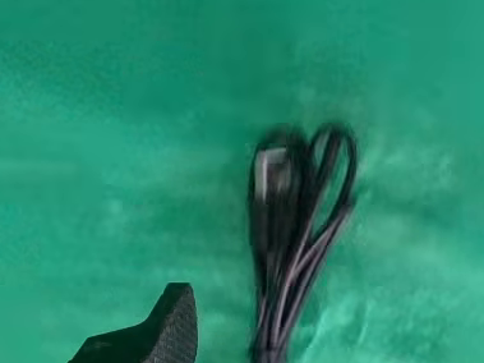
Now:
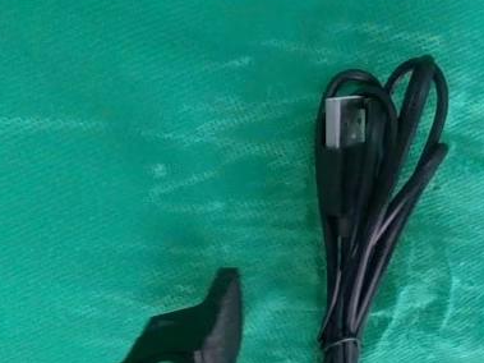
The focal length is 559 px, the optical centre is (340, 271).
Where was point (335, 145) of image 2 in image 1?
[263, 188]
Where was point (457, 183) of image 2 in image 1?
[373, 222]
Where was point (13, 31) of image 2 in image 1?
out of view
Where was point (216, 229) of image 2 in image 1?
[163, 258]
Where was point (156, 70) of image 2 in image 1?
[112, 126]
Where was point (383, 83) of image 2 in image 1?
[309, 138]
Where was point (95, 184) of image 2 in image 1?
[58, 219]
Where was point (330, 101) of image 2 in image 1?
[260, 152]
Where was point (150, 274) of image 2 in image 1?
[105, 294]
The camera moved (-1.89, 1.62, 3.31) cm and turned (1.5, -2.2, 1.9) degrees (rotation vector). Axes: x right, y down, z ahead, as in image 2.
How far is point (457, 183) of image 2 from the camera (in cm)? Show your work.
In image 1: (373, 222)
Lens distortion: small
Corrected for the turn = (373, 222) rotated by (-1.5, 2.2, -1.9) degrees = (393, 235)
Shift in x = 393 − 457 = -64 px
Pixels from centre = 393 − 340 = 53 px
Depth = (focal length × move right − pixels from centre × move ahead) ÷ shift = (559 × (-1.89) − 53 × 3.31) ÷ (-64) = (-1056.51 − 175.43) ÷ (-64) = -1231.94 ÷ (-64) = 19.2 cm
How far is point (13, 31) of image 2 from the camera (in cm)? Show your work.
In image 1: out of view, so can't triangulate
Depth by eye ≈ 15.2 cm
